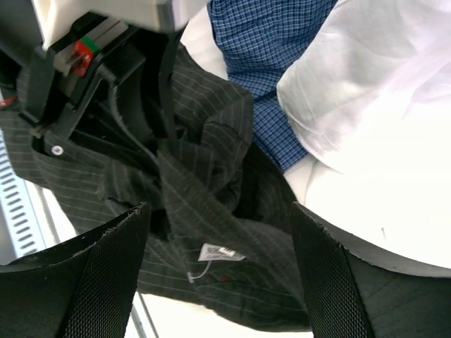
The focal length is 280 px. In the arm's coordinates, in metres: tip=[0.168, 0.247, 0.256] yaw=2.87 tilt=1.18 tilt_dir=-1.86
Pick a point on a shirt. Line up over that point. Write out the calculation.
Shirt: pixel (205, 191)
Spot straight below the gripper: (216, 216)
Offset right in the image ~ -0.008 m
Offset up in the image ~ 0.015 m
Image right, in the arm's axes = (cos(yaw), sin(yaw)) = (cos(2.87), sin(2.87)) = (-0.963, 0.268)
Image up, in the arm's axes = (-sin(yaw), cos(yaw)) = (-0.268, -0.963)
Move = offset right * image right + offset up * image up = -0.008 * (-0.963, 0.268) + 0.015 * (-0.268, -0.963) = (0.004, -0.017) m
Target = tip + move = (0.168, 0.247) + (0.004, -0.017) = (0.172, 0.230) m
Length of the move = sqrt(0.004**2 + (-0.017)**2) = 0.017 m
Already lined up (within 0.02 m)? 0.017 < 0.02, so yes
